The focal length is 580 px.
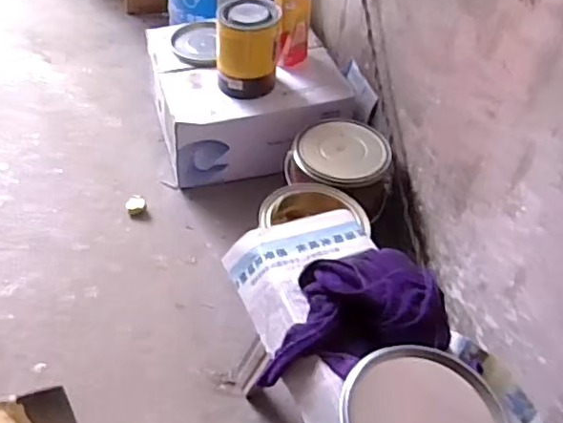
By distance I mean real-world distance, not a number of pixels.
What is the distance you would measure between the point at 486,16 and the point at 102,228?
2.272 ft

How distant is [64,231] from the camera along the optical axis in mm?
1024

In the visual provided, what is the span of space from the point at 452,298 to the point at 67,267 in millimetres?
625

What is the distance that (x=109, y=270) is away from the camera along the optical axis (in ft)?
3.23

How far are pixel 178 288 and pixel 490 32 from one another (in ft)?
1.91

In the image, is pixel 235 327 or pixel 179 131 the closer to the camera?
pixel 235 327

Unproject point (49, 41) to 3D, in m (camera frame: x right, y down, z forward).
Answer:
(-0.645, -0.474, 1.508)

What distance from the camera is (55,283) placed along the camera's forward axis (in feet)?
3.08

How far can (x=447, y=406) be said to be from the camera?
2.885ft

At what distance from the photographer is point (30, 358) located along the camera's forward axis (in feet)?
2.73

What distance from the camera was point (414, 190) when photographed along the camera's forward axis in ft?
3.29

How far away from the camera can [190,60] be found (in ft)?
3.82

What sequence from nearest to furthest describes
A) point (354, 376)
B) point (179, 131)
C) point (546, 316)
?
point (354, 376)
point (546, 316)
point (179, 131)

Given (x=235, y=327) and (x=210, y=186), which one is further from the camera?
(x=210, y=186)

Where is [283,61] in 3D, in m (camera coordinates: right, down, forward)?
(-0.003, -0.285, 1.123)

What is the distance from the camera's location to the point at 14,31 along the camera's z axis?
5.041ft

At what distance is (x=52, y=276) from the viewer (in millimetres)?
948

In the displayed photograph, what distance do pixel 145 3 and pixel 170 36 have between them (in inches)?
18.69

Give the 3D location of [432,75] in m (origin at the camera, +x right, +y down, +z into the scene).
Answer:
(0.211, -0.198, 0.907)

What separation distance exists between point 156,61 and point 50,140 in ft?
0.95

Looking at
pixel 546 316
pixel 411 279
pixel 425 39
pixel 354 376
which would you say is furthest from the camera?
pixel 425 39

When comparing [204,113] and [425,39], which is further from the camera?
[204,113]

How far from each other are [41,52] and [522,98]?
1206 millimetres
